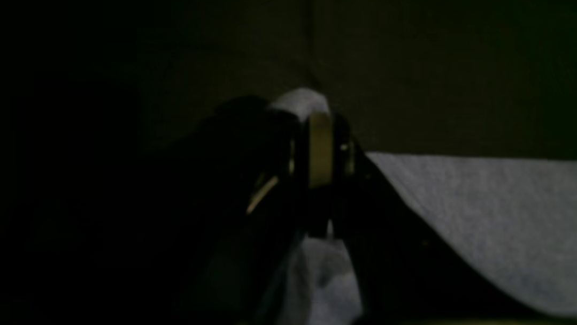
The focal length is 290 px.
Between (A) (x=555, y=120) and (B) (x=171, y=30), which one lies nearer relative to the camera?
(B) (x=171, y=30)

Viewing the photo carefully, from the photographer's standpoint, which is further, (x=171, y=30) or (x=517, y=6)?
(x=517, y=6)

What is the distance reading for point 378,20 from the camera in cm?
21.5

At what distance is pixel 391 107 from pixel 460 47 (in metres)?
0.102

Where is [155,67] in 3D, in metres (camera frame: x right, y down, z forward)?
(-0.070, -0.051, 0.160)

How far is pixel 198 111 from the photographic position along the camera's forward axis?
160 mm

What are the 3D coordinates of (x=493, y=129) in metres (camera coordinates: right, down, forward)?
(0.164, -0.027, 0.218)

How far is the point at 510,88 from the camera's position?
237 mm

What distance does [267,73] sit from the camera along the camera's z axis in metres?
0.177

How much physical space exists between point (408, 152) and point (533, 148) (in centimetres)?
13.1

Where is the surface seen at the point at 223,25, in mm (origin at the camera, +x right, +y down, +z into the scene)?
(-39, -83, 178)

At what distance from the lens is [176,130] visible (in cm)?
15.5

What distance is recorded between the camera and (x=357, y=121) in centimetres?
18.6

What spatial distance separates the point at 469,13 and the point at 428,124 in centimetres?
13.6

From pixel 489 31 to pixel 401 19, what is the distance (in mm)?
100

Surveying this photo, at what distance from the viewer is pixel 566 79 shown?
264 mm

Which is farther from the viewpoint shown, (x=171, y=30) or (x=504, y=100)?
(x=504, y=100)

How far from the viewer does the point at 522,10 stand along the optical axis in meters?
0.274

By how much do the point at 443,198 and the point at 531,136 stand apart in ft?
0.394

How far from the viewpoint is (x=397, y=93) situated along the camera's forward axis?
0.201 meters

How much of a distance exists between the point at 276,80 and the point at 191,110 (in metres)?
0.053
